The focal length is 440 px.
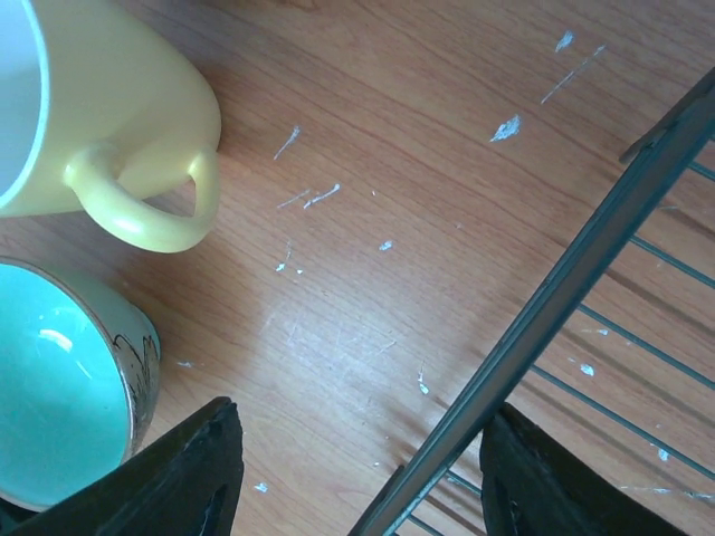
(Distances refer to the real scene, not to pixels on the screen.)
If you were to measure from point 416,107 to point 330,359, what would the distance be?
0.412 feet

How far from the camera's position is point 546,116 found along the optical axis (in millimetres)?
176

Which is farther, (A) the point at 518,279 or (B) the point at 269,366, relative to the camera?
(B) the point at 269,366

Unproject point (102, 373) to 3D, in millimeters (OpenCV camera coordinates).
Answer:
(-141, 60, 240)

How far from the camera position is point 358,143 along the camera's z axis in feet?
0.646

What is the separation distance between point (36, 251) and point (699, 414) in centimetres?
35.0

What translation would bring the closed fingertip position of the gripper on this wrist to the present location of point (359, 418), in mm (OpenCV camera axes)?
(0, 45, 126)

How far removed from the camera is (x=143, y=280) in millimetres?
240

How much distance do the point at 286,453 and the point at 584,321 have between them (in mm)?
165

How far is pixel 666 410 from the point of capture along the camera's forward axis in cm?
18.4

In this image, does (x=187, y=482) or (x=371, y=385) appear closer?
(x=187, y=482)

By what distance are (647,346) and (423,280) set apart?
3.80 inches

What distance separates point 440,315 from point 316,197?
0.262 feet

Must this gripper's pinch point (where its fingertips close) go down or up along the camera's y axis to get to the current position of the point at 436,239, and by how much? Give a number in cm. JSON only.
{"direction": "up", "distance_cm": 4.4}

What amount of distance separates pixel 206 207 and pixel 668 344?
0.633ft

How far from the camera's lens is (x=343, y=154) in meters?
0.199

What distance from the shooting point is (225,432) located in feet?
0.275

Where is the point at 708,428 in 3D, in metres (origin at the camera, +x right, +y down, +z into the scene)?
(0.148, 0.068, 0.182)

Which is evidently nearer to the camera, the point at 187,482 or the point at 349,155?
the point at 187,482

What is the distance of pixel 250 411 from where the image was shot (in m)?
0.238

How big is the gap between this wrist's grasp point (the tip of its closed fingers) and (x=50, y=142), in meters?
0.110

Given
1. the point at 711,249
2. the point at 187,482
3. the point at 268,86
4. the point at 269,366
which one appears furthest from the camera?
the point at 269,366

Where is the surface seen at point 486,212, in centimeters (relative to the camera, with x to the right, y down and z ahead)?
(5.6, -2.3, 18.8)

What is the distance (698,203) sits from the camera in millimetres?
168

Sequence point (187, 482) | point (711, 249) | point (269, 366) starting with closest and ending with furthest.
point (187, 482), point (711, 249), point (269, 366)

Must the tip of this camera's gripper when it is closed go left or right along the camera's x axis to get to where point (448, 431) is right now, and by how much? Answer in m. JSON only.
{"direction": "right", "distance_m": 0.018}

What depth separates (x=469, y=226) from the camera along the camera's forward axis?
191 mm
